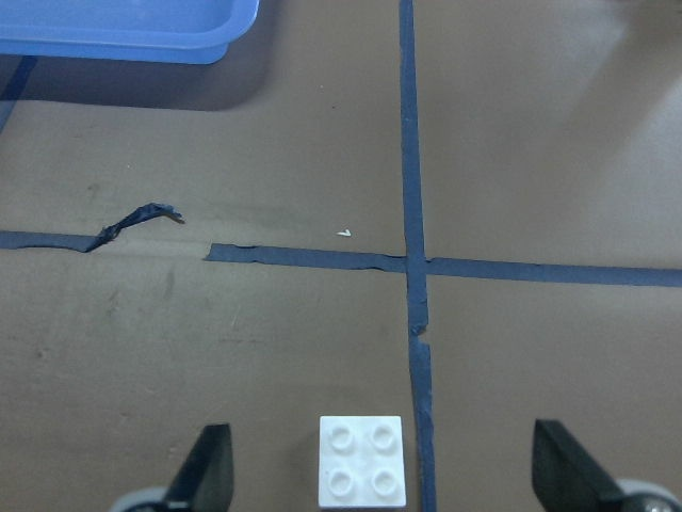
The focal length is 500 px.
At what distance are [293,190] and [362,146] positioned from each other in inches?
1.98

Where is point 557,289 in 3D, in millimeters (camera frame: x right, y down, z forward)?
(107, 17, 248)

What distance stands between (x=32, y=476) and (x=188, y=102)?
208mm

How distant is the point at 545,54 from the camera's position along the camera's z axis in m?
0.334

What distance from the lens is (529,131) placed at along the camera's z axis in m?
0.299

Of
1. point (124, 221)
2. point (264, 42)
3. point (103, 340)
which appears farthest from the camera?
point (264, 42)

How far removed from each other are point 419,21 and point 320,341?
0.243m

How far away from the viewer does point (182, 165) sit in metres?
0.274

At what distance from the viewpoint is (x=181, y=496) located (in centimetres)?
11.0

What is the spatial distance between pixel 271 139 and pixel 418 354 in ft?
0.486

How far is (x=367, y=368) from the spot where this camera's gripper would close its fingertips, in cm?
6.4

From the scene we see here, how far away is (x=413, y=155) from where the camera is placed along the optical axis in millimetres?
286

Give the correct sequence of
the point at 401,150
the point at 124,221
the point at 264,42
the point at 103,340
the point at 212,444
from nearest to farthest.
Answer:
the point at 212,444
the point at 103,340
the point at 124,221
the point at 401,150
the point at 264,42

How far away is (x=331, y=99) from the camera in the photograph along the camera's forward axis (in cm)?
30.5

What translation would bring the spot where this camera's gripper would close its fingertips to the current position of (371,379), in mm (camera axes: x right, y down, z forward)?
(1, -3, 61)

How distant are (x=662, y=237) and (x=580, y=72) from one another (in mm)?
128

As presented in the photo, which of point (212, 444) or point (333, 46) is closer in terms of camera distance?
point (212, 444)

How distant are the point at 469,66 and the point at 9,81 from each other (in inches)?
11.29

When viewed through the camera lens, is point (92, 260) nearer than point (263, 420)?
No

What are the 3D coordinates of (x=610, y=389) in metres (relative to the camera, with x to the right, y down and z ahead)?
(0.121, 0.061, 0.224)

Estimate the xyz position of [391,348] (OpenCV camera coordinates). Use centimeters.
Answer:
(2.2, 4.3, 22.9)

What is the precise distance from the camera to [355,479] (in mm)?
180

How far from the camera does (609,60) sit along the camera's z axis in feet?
1.098

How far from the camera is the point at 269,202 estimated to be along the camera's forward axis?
0.265 metres

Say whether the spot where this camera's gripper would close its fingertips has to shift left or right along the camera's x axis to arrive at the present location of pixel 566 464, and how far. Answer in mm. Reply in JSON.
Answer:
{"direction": "right", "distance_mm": 44}

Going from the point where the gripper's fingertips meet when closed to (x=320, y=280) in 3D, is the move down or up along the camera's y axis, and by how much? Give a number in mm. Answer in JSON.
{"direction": "up", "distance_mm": 46}

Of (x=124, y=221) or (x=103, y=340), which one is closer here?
(x=103, y=340)
